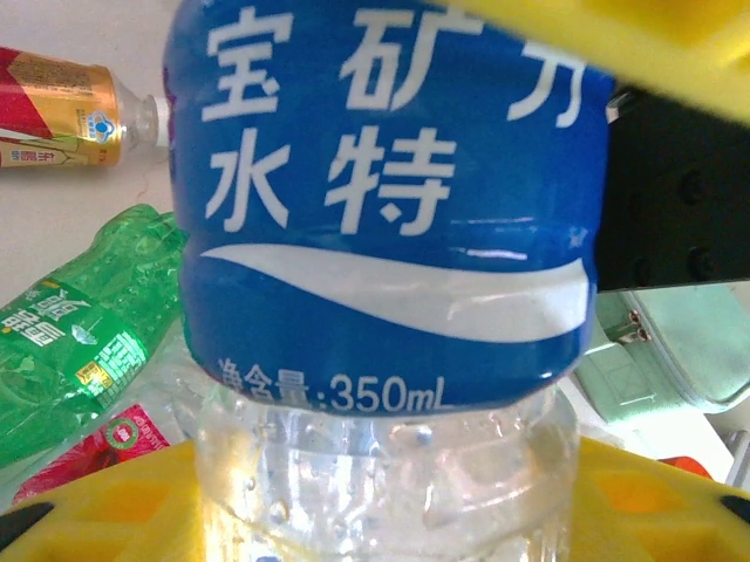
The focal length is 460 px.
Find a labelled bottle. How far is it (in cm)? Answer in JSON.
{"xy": [68, 114], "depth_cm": 24.4}
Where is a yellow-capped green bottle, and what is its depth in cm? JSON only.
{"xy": [79, 334], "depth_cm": 18.8}
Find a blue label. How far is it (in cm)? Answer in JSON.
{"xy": [389, 163], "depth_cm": 5.1}
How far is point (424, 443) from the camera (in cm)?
5.8
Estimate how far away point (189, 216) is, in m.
0.062
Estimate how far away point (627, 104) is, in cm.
12.2
